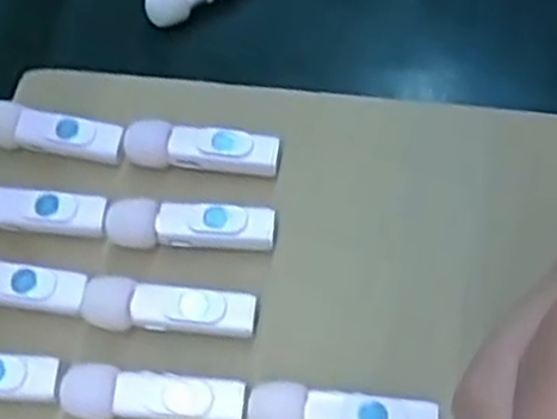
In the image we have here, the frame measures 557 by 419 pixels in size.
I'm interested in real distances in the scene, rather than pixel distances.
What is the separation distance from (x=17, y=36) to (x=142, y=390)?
23.2cm

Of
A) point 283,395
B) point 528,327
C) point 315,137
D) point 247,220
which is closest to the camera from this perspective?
point 528,327

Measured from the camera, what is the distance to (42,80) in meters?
0.402

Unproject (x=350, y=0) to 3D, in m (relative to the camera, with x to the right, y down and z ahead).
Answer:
(0.039, -0.112, 0.458)

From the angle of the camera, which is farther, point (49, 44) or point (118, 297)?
point (49, 44)

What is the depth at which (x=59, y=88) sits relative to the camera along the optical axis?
40.2 cm

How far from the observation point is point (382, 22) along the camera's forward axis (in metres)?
0.456

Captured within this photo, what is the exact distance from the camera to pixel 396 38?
0.457 metres

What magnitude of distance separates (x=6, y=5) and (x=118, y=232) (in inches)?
7.27

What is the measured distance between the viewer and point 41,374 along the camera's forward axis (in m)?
0.311

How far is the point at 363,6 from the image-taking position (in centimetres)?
45.6

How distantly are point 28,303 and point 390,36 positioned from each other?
23.9 cm

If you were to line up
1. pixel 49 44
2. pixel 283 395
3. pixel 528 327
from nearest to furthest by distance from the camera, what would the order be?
pixel 528 327 < pixel 283 395 < pixel 49 44

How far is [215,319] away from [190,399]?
0.104 feet

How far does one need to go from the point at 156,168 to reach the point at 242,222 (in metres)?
0.052

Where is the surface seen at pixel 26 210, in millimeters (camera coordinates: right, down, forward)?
(-100, 0, 344)

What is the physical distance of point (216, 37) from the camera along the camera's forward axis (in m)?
0.453

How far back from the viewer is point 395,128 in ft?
1.207

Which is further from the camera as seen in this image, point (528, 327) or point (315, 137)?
point (315, 137)

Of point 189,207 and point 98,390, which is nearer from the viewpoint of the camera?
point 98,390

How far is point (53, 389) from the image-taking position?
308 millimetres

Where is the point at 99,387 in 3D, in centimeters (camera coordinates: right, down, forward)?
(-6.3, 6.3, 30.5)

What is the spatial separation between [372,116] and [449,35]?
11.0cm
